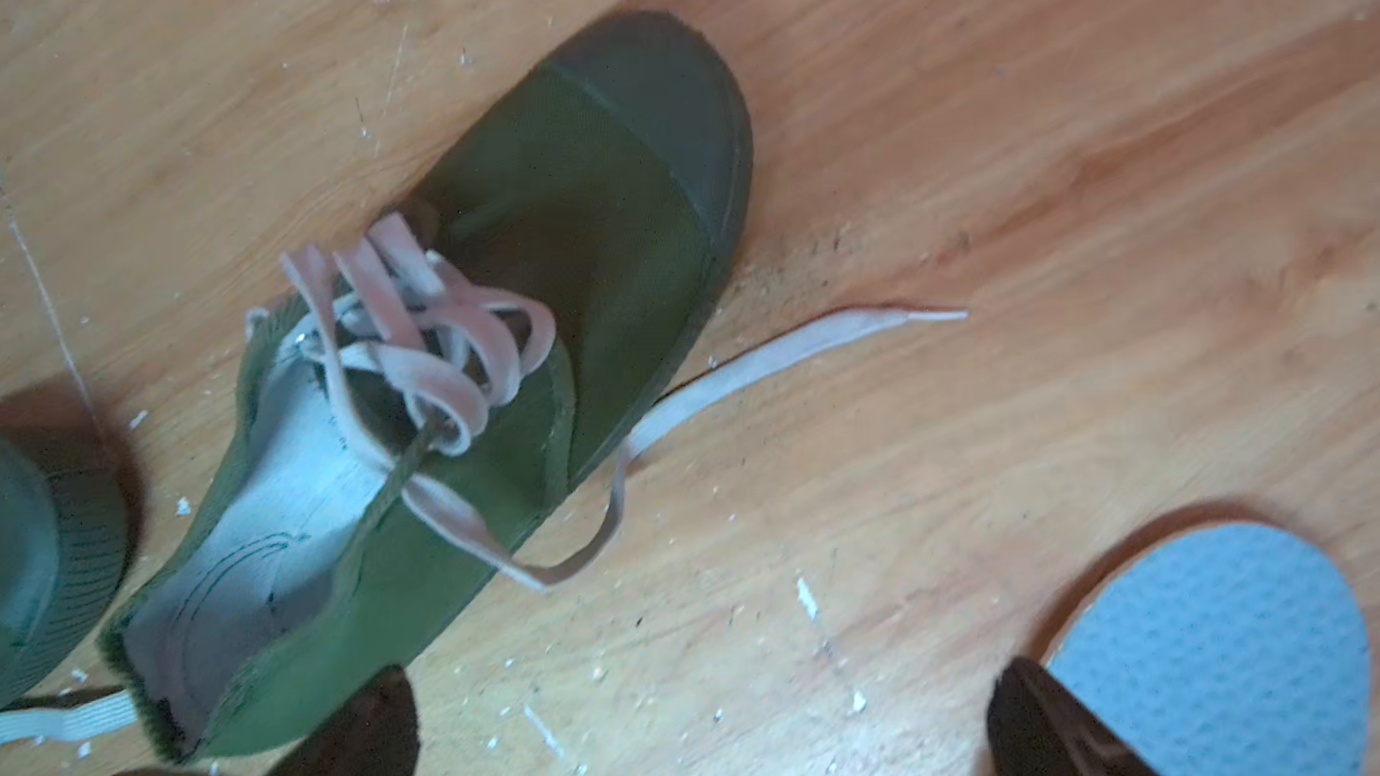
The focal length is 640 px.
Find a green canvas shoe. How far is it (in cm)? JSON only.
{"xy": [442, 391], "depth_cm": 13.9}
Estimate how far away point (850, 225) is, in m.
0.228
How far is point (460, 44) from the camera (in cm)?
26.7
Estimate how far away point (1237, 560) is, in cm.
18.9
